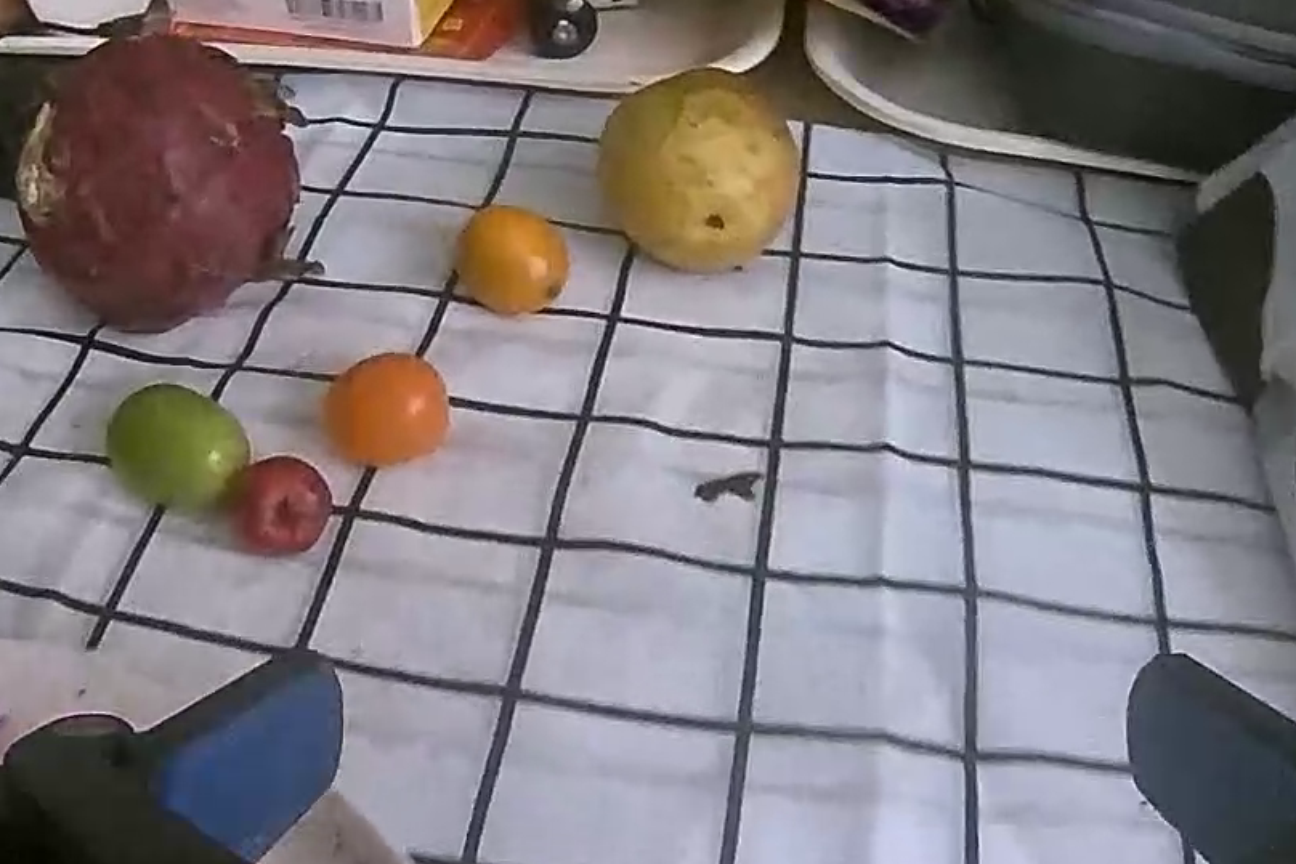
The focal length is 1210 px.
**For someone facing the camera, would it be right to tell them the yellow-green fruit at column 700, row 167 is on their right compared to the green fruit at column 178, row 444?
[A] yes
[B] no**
[B]

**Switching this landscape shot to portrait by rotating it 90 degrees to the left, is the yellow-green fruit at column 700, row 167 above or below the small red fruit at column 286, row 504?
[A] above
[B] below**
[A]

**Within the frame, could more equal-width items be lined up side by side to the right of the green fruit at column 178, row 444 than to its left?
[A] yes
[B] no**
[A]

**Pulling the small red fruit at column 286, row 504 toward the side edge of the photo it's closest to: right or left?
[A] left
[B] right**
[A]

